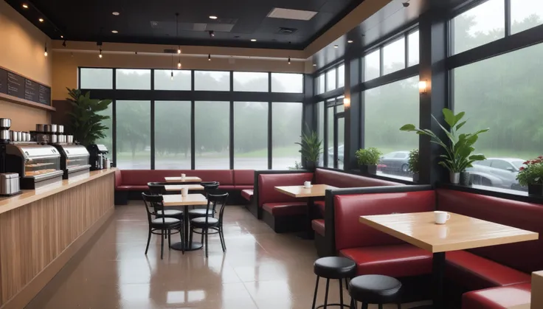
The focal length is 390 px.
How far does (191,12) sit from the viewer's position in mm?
6816

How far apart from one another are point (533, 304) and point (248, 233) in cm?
518

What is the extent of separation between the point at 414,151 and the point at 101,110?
707cm

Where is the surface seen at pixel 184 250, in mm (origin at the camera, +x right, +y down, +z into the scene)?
(-1174, 1299, 5289)

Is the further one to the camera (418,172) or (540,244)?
(418,172)

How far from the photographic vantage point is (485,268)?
3.37 m

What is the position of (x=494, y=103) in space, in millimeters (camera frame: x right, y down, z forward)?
(2560, -584, 4480)

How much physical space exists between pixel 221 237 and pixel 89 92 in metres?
5.37

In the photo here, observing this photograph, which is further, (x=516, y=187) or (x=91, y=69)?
(x=91, y=69)

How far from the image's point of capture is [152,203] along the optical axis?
519 centimetres

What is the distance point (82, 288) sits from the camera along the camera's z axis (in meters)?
3.94

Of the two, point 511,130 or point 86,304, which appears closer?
point 86,304

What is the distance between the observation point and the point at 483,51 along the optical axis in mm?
4469

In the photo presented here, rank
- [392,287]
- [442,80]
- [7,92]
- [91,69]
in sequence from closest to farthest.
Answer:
[392,287] < [442,80] < [7,92] < [91,69]

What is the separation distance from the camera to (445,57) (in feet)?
16.8

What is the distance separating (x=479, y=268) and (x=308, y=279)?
1.68 m

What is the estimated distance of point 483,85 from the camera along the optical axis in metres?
4.62

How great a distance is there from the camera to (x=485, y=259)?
12.1 feet

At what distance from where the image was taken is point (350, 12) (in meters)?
6.43

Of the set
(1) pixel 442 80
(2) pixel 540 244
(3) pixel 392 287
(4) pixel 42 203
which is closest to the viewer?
(3) pixel 392 287

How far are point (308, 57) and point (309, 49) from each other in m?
0.27

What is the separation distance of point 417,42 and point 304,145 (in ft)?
11.3

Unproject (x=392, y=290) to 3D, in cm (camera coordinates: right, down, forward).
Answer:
(78, 87, 252)
